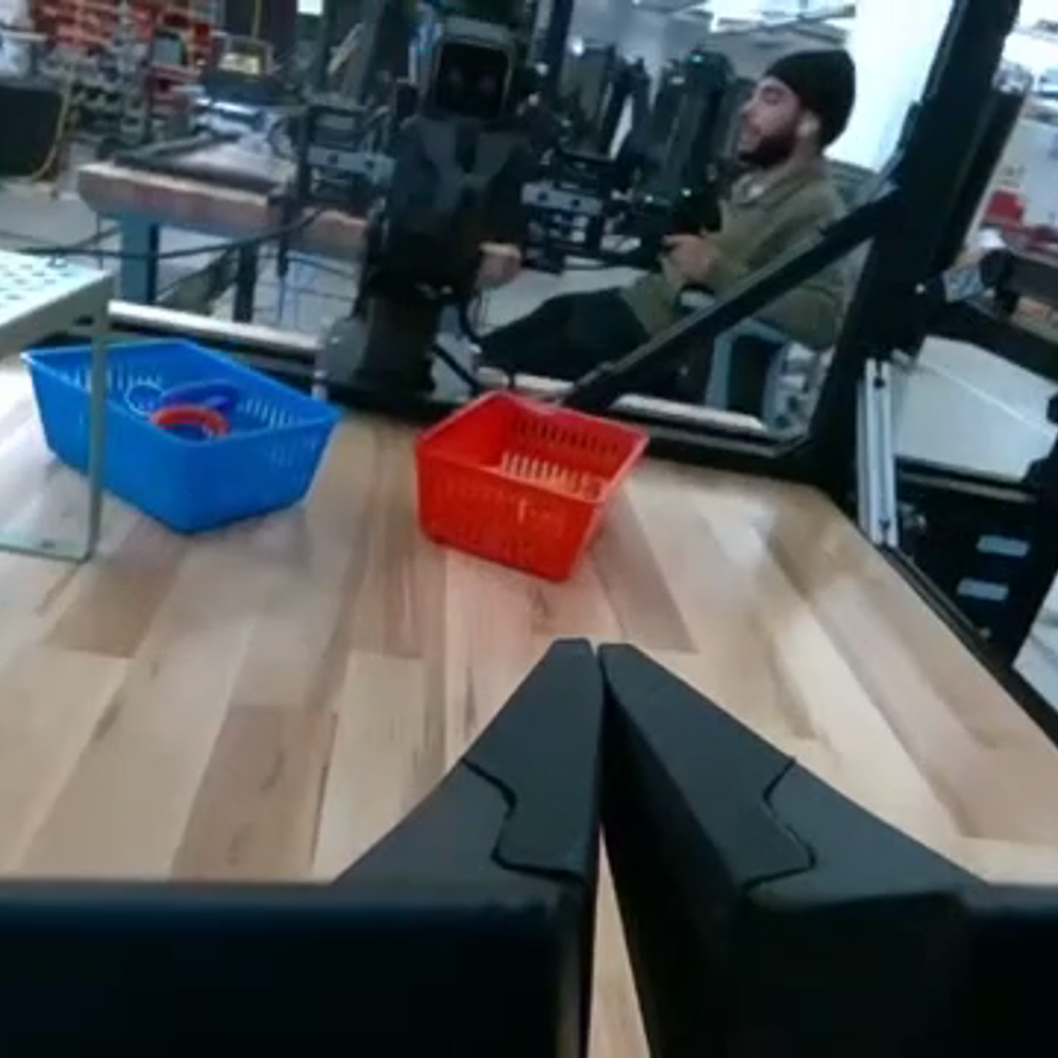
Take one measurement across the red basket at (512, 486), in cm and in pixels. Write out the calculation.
True size ≈ 11.5 cm
Opposite edges: (417, 445), (604, 508)
Size in the image = sqrt((604 - 417)^2 + (508 - 445)^2) = 197 px
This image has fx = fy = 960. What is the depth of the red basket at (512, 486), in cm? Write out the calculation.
Depth = focal length * true size / size in the image = 960 * 11.5 / 197 = 56.0 cm
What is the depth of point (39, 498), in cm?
50.2
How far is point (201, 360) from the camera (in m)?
0.611
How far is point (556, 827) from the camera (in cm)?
6.6
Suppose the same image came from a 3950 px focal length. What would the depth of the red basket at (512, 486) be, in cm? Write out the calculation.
Depth = focal length * true size / size in the image = 3950 * 11.5 / 197 = 230.6 cm
